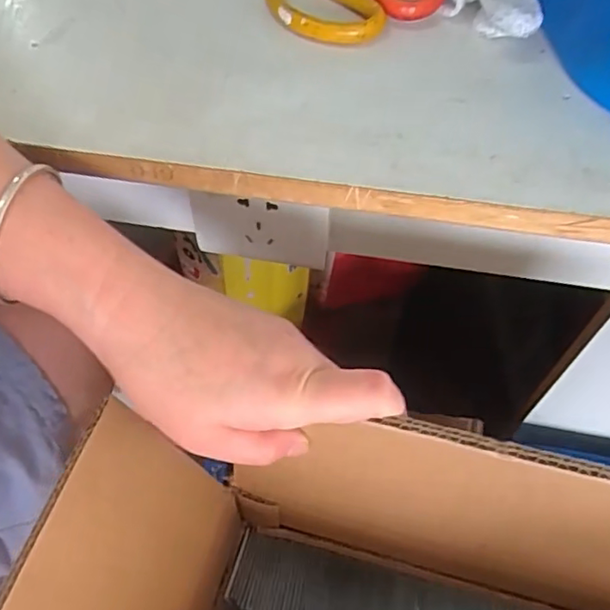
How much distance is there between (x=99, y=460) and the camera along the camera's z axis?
0.847ft

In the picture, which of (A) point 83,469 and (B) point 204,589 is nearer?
(A) point 83,469

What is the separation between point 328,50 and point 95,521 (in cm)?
25.5

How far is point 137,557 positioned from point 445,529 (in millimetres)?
156

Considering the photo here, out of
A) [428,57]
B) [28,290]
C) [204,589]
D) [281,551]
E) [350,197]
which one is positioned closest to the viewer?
[28,290]

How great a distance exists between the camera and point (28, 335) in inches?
17.52

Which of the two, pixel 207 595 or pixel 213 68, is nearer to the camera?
pixel 213 68

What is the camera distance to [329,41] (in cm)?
30.9

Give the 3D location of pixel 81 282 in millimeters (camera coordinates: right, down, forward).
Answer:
(-88, -9, 229)

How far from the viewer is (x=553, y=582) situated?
33.7 cm

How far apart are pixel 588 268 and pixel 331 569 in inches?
9.74

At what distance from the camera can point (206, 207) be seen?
0.36 m

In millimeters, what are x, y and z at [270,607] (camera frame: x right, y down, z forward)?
(-22, 189, 382)

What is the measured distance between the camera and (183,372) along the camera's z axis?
0.23m

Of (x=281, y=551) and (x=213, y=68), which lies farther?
(x=281, y=551)

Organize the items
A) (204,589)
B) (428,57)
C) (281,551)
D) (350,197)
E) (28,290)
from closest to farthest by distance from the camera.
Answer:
(28,290), (350,197), (428,57), (204,589), (281,551)

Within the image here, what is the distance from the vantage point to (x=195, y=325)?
0.24 metres

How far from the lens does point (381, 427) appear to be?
25.2 cm

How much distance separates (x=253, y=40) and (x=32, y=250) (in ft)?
0.55

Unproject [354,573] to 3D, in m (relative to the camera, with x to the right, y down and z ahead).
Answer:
(0.031, 0.170, 0.389)

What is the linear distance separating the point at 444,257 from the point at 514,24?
145 mm

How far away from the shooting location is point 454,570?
36.6 cm

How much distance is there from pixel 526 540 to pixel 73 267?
0.812ft
